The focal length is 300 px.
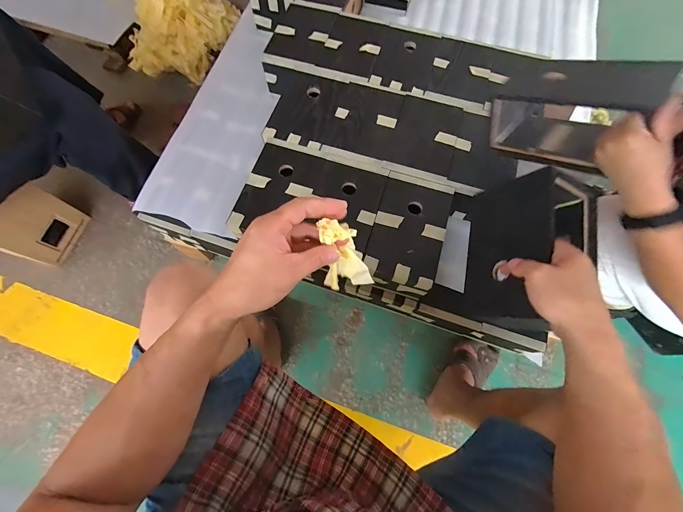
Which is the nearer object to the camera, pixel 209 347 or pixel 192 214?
pixel 209 347

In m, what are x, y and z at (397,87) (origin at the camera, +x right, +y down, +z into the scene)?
(0.132, -0.396, 0.706)

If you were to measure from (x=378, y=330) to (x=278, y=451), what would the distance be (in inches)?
20.61

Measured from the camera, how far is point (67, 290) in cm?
94.0

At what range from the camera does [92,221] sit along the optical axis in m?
0.974

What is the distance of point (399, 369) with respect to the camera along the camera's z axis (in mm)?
856

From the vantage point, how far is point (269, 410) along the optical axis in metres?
0.412

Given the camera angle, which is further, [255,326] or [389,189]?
[389,189]

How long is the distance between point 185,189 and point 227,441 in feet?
1.900

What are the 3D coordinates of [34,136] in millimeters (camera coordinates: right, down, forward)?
(-606, -235, 591)

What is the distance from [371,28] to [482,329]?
2.578 feet

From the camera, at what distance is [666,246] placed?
16.37 inches

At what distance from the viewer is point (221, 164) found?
2.456 feet

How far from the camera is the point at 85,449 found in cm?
27.9

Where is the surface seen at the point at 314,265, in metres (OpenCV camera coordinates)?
(-0.029, 0.010, 0.315)

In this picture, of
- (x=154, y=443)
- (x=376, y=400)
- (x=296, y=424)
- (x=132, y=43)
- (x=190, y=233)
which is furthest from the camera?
(x=132, y=43)

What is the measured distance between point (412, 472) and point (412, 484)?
0.041 feet

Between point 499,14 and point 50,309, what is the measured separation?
5.613 feet

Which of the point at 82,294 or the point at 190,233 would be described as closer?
the point at 190,233

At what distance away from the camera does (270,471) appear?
39.0 cm

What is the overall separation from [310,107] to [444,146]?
31.1 cm

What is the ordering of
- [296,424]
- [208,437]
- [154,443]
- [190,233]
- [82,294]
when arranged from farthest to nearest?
[82,294] > [190,233] > [296,424] > [208,437] > [154,443]

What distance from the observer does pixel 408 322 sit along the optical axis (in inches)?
34.91
